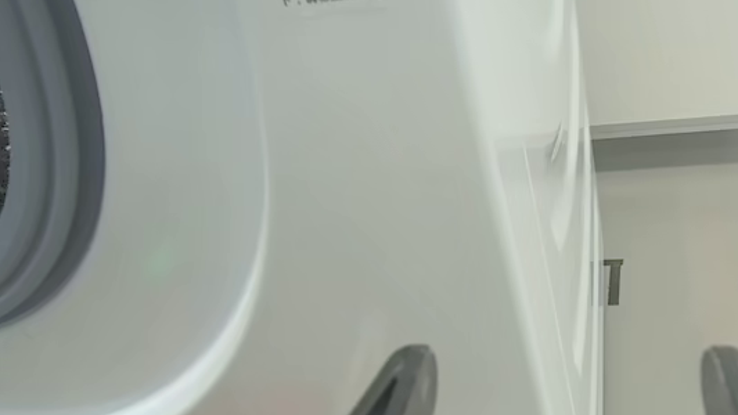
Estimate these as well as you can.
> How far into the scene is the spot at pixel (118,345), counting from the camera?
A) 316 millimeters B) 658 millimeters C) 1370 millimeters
A) 316 millimeters
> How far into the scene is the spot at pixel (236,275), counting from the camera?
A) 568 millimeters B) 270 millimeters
B) 270 millimeters
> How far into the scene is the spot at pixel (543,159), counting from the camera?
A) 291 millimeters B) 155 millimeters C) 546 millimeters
A) 291 millimeters
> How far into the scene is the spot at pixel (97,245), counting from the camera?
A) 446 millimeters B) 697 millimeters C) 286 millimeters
C) 286 millimeters
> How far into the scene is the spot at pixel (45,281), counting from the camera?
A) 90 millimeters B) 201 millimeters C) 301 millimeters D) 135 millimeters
C) 301 millimeters
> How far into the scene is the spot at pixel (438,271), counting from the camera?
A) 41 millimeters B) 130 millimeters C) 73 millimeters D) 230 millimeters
D) 230 millimeters
